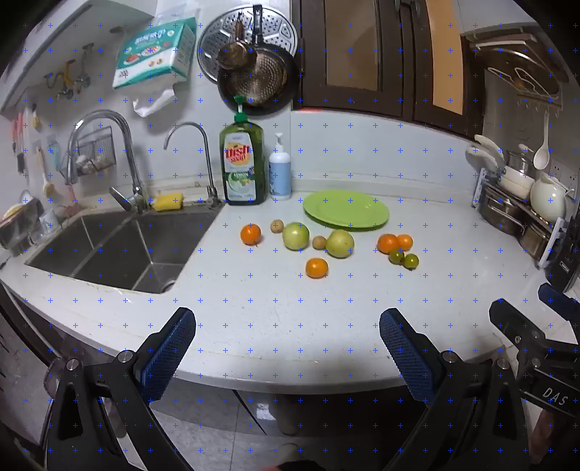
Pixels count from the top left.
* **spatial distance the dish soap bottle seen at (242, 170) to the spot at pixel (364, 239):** 33.9 centimetres
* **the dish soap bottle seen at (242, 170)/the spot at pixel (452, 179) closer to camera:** the dish soap bottle seen at (242, 170)
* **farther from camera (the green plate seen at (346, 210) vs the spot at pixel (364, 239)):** the green plate seen at (346, 210)
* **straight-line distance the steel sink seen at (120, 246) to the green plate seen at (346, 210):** 67.9 centimetres
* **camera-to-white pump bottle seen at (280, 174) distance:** 57.4 centimetres
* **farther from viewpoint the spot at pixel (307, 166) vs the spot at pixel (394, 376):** the spot at pixel (307, 166)
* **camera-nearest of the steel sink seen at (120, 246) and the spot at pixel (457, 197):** the steel sink seen at (120, 246)
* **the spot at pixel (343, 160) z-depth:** 63.4 centimetres
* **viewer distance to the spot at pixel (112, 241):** 51.7 centimetres
